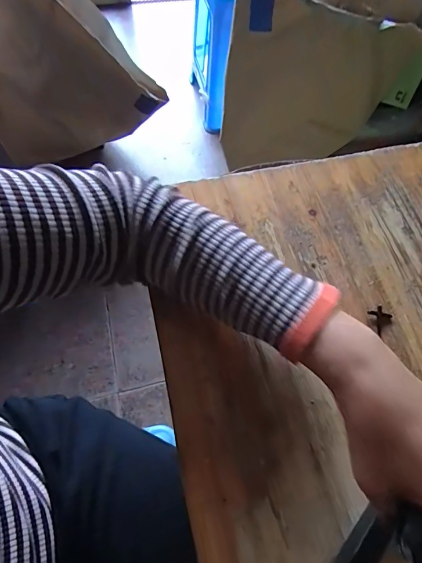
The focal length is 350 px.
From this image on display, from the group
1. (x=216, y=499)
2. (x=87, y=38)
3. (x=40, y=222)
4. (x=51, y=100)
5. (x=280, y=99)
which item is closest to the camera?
(x=40, y=222)

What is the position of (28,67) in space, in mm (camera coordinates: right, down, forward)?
(-501, -596, 1037)

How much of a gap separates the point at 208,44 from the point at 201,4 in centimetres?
13.1

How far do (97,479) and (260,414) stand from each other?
0.588 feet

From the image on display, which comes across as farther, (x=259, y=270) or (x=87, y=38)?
(x=87, y=38)

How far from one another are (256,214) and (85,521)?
0.325m

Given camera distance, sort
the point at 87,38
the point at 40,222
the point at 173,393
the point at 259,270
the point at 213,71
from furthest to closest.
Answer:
1. the point at 213,71
2. the point at 87,38
3. the point at 173,393
4. the point at 259,270
5. the point at 40,222

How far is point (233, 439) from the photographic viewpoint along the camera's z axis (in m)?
0.266

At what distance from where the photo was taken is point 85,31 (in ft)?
2.813

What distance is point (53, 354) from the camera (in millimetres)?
1048

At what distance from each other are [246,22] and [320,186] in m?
0.683

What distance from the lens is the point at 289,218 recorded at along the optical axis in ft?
1.156

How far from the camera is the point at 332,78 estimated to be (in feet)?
2.892

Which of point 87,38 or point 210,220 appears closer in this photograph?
point 210,220

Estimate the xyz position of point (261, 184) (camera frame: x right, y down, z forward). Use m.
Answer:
(0.055, -0.102, 0.371)

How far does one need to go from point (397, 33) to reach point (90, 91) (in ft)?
2.653

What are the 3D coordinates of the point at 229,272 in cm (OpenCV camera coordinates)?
(1.3, -0.6, 23.1)

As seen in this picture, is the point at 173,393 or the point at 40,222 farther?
the point at 173,393

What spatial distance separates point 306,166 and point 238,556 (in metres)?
0.359

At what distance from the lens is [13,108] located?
1270 mm

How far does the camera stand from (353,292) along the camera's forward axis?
315mm

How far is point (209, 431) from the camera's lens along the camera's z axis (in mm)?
269

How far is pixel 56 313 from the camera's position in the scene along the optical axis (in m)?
1.075
